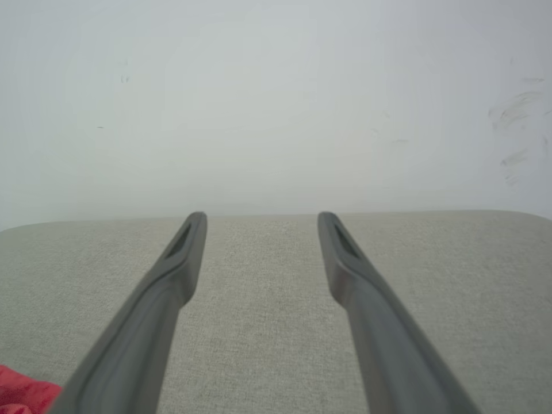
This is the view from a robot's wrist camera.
Depth to the surface at x=273, y=314, please. 29.5 centimetres
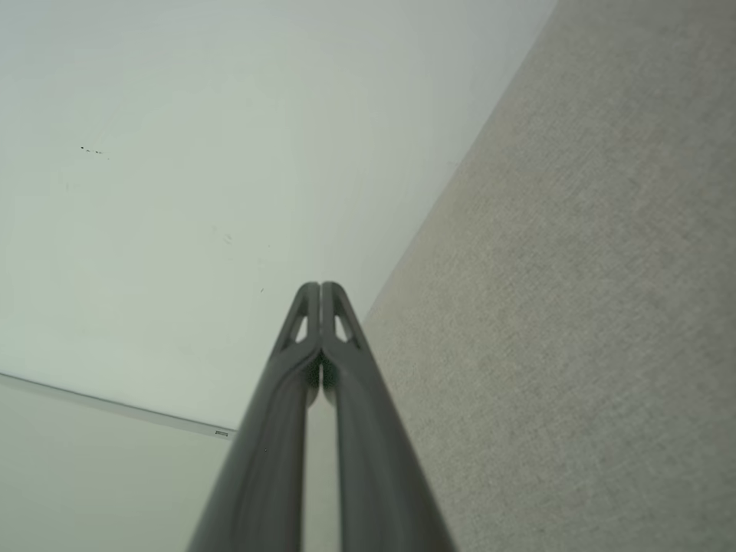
Depth to the surface at x=461, y=110, please. 55.5 centimetres
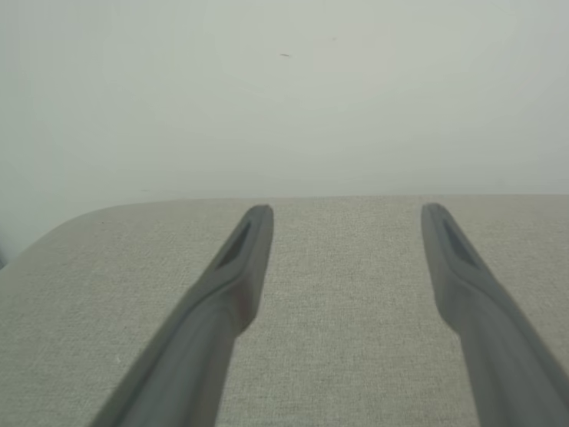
Depth to the surface at x=500, y=191, please. 62.3 centimetres
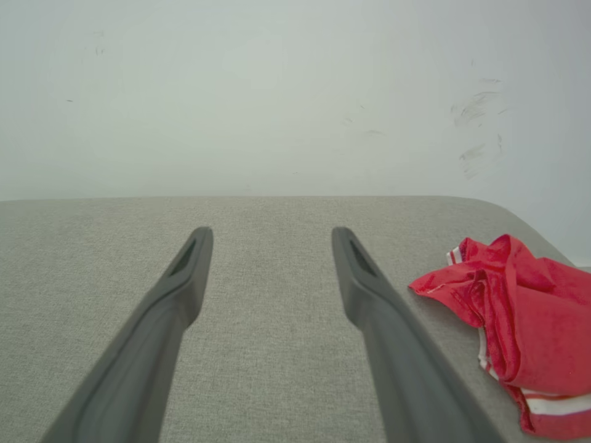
Depth to the surface at x=159, y=343, please. 6.7 centimetres
